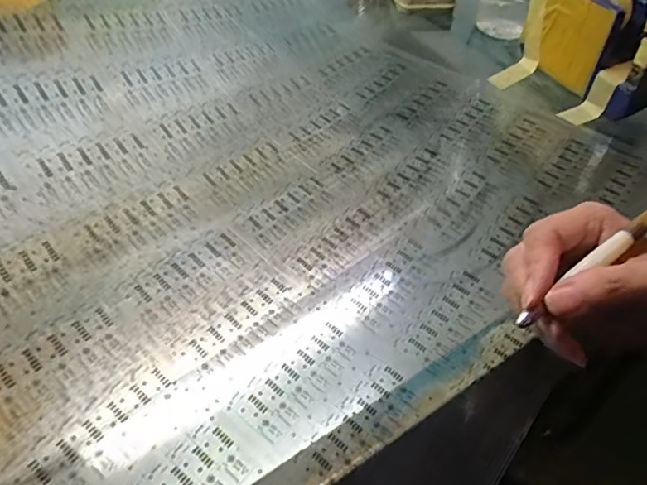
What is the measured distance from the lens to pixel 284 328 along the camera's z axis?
32.8 centimetres

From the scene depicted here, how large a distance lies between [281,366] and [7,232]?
15.2 centimetres

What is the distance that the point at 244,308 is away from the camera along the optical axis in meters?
0.331

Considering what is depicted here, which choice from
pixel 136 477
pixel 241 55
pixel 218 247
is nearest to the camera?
pixel 136 477

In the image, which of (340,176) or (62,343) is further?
(340,176)

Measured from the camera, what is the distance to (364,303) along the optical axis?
0.350m

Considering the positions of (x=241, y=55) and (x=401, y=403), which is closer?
(x=401, y=403)

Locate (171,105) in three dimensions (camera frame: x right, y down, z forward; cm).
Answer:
(-10.6, -9.5, 40.4)

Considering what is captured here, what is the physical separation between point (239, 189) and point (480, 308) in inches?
6.99

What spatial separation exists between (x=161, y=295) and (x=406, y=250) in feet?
0.517

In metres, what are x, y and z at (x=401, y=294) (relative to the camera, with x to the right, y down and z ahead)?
(0.049, 0.033, 0.357)

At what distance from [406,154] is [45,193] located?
0.256 meters

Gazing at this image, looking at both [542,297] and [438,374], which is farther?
[438,374]

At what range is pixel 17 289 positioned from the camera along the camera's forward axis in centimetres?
28.1

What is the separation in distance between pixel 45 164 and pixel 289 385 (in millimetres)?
179

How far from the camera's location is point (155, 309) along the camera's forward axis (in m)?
0.312

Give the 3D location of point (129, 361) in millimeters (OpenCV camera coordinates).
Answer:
(-96, 59, 290)

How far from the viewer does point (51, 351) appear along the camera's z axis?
277 millimetres

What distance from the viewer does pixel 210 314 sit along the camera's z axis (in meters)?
0.321

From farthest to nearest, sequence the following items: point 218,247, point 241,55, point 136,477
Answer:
1. point 241,55
2. point 218,247
3. point 136,477

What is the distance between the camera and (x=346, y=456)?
0.287m

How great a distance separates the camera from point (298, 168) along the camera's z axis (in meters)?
0.425

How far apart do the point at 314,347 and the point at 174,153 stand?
0.528 ft
